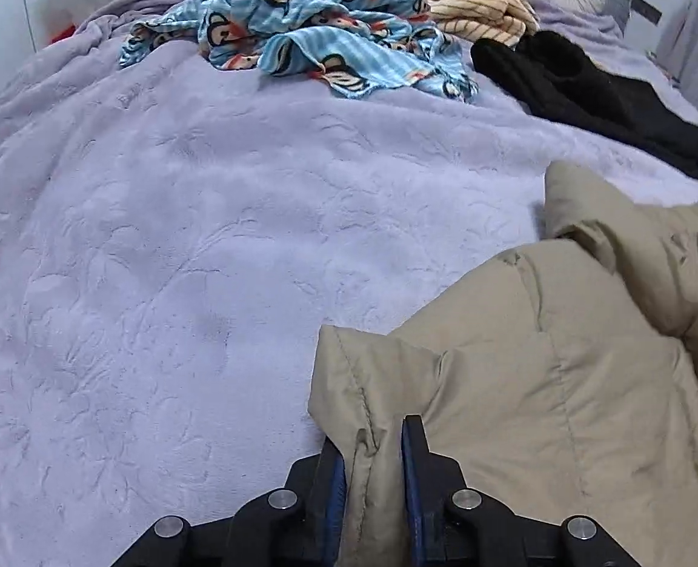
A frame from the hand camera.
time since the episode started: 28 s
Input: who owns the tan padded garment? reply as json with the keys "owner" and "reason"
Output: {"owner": null, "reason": "can't tell who owns it from a photo"}
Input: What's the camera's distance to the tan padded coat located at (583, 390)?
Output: approx. 128mm
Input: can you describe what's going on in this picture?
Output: a gripper with two dark fingers is pinching part of a tan padded garment spread out at the lower right. behind it are a crumpled blue patterned cloth, a striped yellowish cloth and something black and soft. everything is lying on a pale purple, embossed plush cover.
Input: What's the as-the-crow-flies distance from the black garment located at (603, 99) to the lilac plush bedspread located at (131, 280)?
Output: approx. 523mm
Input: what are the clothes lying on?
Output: a pale purple plush blanket
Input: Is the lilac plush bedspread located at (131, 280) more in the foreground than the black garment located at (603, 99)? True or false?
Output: true
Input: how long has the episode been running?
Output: it's been running for 28 seconds.
